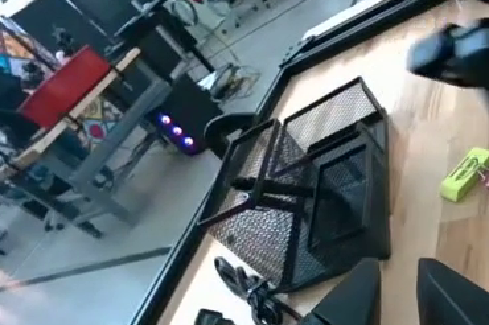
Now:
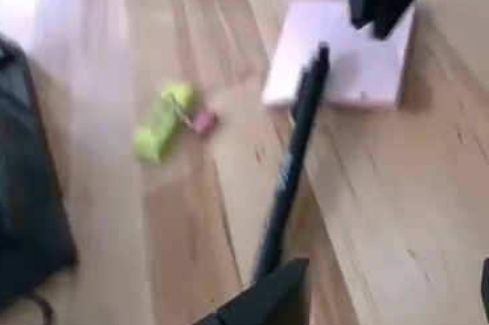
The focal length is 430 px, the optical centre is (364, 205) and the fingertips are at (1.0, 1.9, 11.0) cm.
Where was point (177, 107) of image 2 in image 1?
[478, 166]
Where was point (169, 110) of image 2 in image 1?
[472, 167]
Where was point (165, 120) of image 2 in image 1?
[467, 174]
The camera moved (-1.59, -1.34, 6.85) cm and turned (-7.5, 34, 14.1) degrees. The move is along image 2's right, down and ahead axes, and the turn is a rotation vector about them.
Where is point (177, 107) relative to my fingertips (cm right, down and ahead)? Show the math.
Match in image 1: (478, 166)
Lens distortion: small, but the shift is too small to rely on once the turn is undone
Depth ~ 24.3 cm
Right of the camera = (x - centre x) * depth / focal length = (177 - 364) * 24.3 / 430 = -10.6 cm
Down from the camera = (y - centre y) * depth / focal length = (107 - 205) * 24.3 / 430 = -5.5 cm
From the fingertips = (right, down, depth) - fingertips = (-10.6, -5.5, 24.3) - (1.0, 1.9, 11.0) = (-11.6, -7.4, 13.3) cm
Would the fingertips close on that exact spot? no
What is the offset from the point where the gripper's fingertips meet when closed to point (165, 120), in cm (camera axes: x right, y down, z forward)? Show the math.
Match in image 1: (467, 174)
Lens distortion: small, but the shift is too small to rely on once the turn is undone
Depth ~ 24.0 cm
Right of the camera = (x - centre x) * depth / focal length = (165 - 364) * 24.0 / 430 = -11.1 cm
Down from the camera = (y - centre y) * depth / focal length = (120 - 205) * 24.0 / 430 = -4.7 cm
From the fingertips = (right, down, depth) - fingertips = (-11.1, -4.7, 24.0) - (1.0, 1.9, 11.0) = (-12.1, -6.6, 13.0) cm
Would the fingertips close on that exact spot? no
